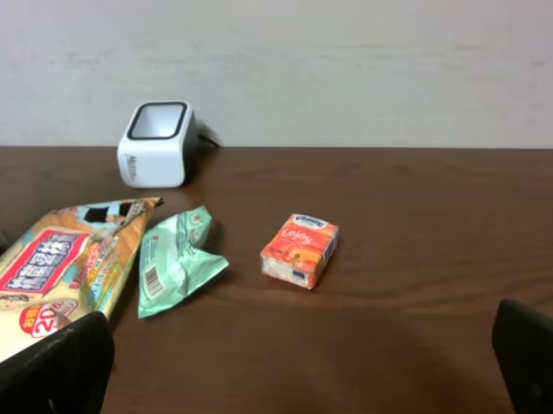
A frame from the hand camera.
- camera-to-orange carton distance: 33.2 centimeters
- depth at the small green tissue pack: 31.0 centimeters
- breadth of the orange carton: 5.5 centimeters
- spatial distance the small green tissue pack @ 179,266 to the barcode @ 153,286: 2.7 centimeters
